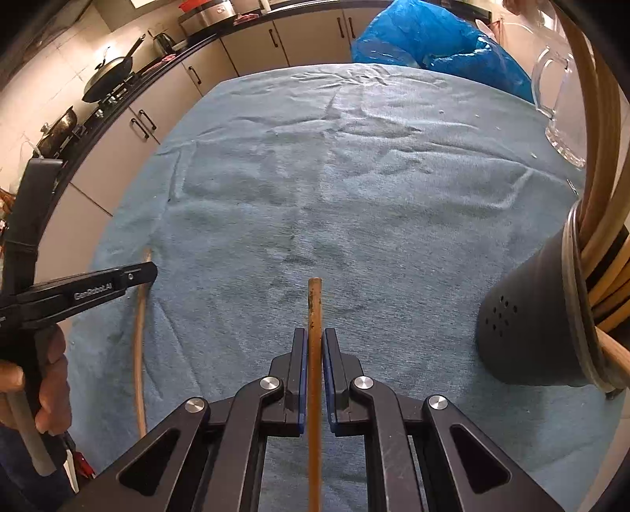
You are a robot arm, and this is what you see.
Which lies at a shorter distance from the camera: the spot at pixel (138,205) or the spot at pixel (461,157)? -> Between the spot at pixel (138,205) and the spot at pixel (461,157), the one more in the foreground is the spot at pixel (461,157).
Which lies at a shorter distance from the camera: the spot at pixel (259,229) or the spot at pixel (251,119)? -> Between the spot at pixel (259,229) and the spot at pixel (251,119), the one more in the foreground is the spot at pixel (259,229).
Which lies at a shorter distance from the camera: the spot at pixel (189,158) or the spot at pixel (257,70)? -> Between the spot at pixel (189,158) and the spot at pixel (257,70), the one more in the foreground is the spot at pixel (189,158).
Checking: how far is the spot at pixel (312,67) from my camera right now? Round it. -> The distance between the camera and the spot at pixel (312,67) comes out to 30cm.
